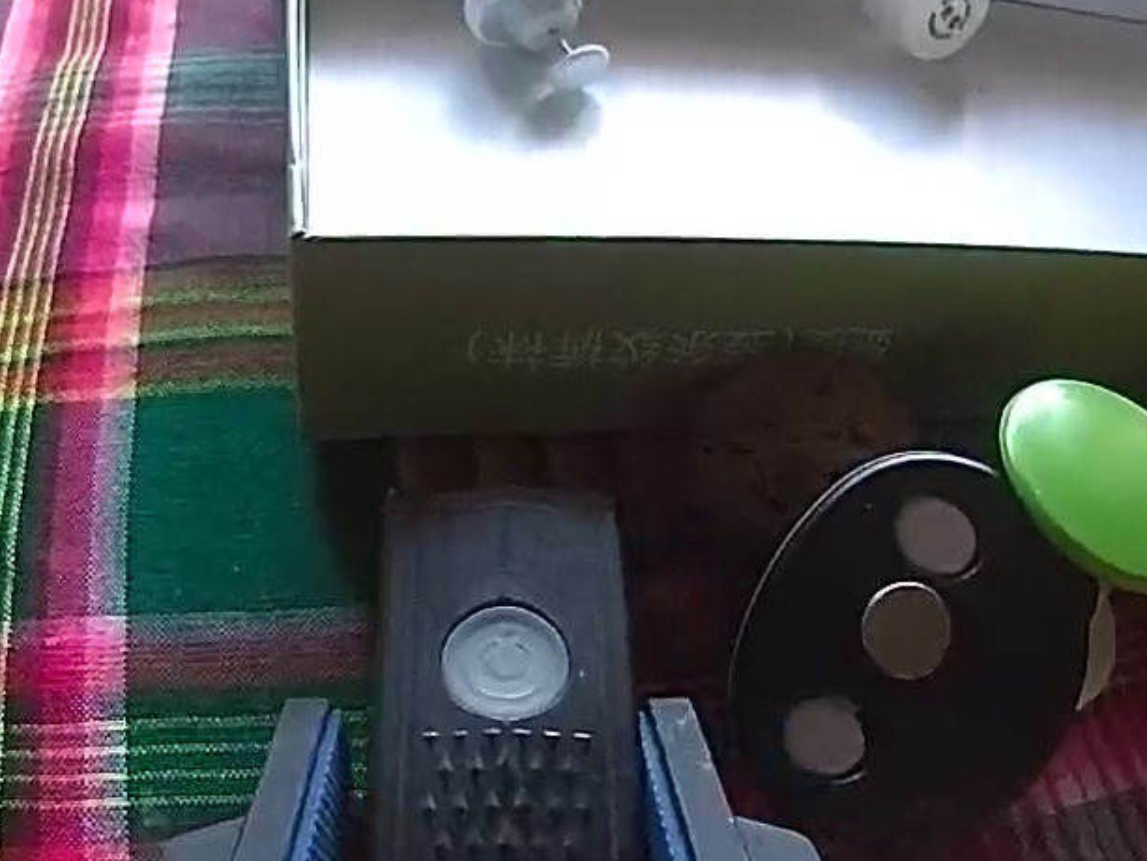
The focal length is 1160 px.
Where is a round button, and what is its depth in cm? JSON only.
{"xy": [509, 665], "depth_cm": 11.4}
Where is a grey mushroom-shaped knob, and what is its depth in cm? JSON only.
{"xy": [526, 2], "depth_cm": 20.8}
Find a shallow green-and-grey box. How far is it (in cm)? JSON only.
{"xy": [861, 311], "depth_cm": 14.5}
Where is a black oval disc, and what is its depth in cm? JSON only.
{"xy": [897, 646], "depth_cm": 11.6}
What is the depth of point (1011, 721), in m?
0.12
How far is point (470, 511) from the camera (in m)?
0.12
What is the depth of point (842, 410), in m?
0.14
